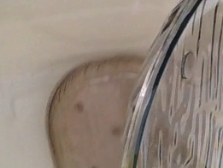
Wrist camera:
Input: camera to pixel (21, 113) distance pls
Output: around 12.5 inches
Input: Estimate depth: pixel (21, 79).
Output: around 12.6 inches
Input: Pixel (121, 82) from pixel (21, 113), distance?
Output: around 4.1 inches
